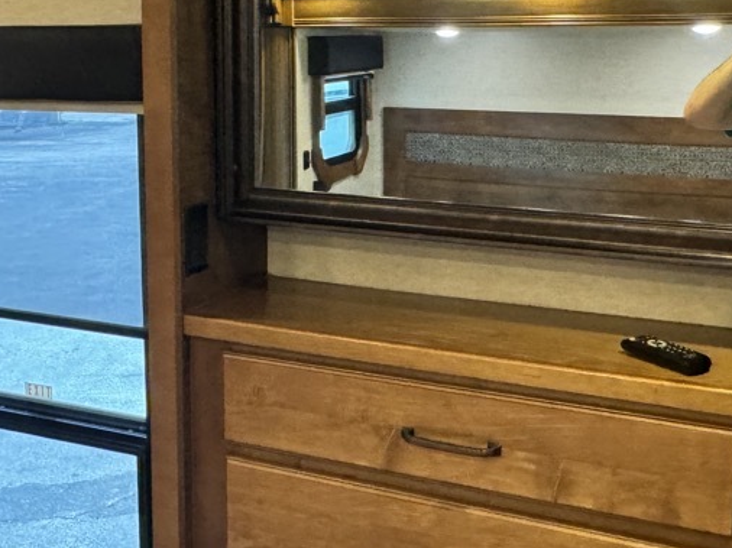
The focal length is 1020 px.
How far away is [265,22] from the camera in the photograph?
174 centimetres

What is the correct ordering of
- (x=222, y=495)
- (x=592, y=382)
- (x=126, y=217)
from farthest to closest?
(x=126, y=217) > (x=222, y=495) > (x=592, y=382)

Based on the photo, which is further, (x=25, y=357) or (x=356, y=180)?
(x=25, y=357)

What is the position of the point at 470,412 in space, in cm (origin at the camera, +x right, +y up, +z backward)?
(16, -21, -159)

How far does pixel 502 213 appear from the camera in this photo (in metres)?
1.66

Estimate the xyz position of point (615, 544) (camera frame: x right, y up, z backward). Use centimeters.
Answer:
(36, -39, -156)

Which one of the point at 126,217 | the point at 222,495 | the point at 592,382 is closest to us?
the point at 592,382

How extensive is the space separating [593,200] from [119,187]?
1.02 meters

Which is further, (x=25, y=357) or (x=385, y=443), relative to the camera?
(x=25, y=357)

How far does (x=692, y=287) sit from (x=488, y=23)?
0.55 meters

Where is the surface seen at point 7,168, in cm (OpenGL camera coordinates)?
(-80, 24, -222)

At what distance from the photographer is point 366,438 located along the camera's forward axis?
1666mm

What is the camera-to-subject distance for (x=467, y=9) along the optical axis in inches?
64.8

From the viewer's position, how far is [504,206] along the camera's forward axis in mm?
1662

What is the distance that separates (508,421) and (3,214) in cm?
128

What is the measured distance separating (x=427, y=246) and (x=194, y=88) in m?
0.52

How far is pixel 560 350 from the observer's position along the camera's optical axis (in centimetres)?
159

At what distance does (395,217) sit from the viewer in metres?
1.73

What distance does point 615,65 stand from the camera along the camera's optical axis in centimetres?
159

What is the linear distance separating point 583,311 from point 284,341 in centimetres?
53

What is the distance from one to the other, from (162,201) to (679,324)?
882 millimetres

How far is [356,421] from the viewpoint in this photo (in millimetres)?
1665
